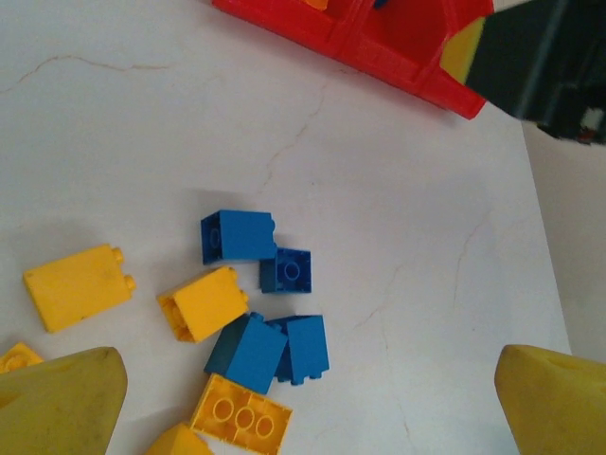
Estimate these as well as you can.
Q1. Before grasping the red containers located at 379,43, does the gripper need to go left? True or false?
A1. False

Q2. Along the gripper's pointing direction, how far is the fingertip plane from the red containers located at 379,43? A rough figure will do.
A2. 0.33 m in the pointing direction.

